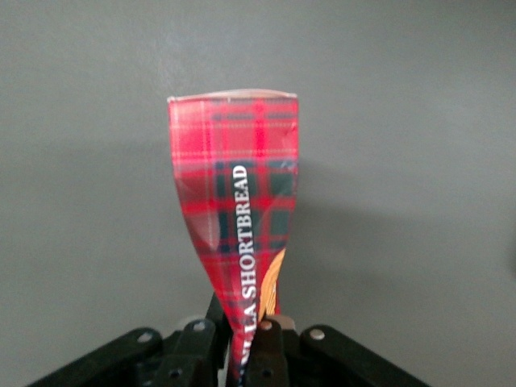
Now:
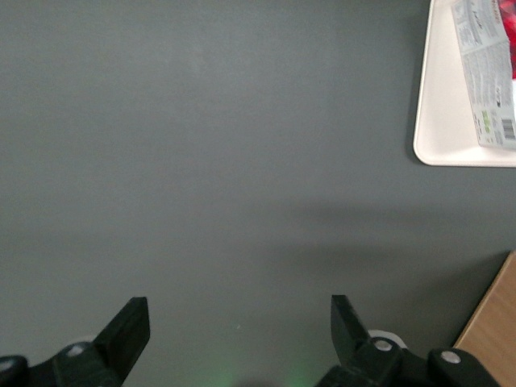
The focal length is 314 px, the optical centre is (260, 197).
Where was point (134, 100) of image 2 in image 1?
[36, 125]
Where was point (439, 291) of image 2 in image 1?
out of view
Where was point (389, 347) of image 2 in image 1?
on the gripper
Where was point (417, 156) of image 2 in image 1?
out of view
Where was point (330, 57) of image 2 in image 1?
[415, 99]
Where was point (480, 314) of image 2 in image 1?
out of view
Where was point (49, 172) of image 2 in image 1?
out of view
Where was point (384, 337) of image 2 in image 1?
on the gripper
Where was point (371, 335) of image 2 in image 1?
on the gripper
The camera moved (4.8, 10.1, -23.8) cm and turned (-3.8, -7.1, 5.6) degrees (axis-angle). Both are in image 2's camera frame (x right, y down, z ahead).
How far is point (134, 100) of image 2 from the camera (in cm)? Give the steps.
Match in image 1: (36, 125)
Lens distortion: small
Without the rotation = (36, 125) rotated by (3.8, 7.1, -5.6) degrees = (81, 128)
Disparity in x = 81 - 134 = -53 px
Pixels from centre = 81 - 260 = -179 px
Depth = (focal length * move right - pixels from centre * move ahead) / disparity = (314 * 4.8 - (-179) * (-23.8)) / (-53) = (1507.2 - 4260.2) / (-53) = -2753 / (-53) = 51.9 cm
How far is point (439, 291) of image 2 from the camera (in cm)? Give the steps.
Match in image 1: out of view, so can't triangulate
Depth by eye ≈ 56.3 cm
